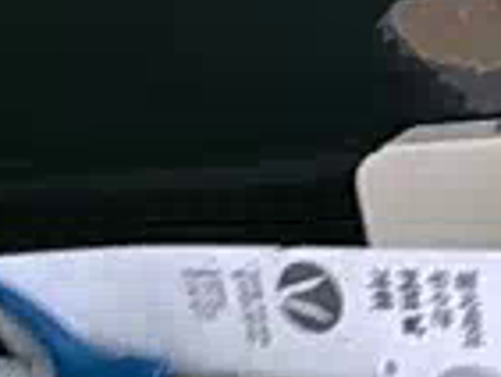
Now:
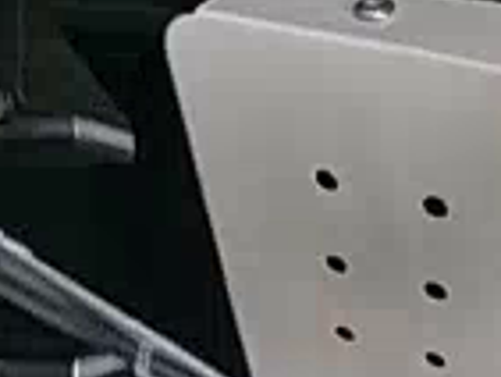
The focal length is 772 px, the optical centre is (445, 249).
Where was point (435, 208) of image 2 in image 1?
out of view
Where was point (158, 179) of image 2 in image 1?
hidden
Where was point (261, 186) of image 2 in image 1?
hidden
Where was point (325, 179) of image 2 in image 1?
hidden
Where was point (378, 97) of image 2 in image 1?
out of view
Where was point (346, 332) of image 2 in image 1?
out of view
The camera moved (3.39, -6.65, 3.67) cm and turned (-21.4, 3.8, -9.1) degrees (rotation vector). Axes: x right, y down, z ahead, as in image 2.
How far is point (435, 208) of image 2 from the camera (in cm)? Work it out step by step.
In image 1: out of view, so can't triangulate
Estimated depth ~ 18.9 cm
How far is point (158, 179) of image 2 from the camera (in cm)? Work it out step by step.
In image 1: hidden, so can't triangulate
Estimated depth ~ 24.8 cm
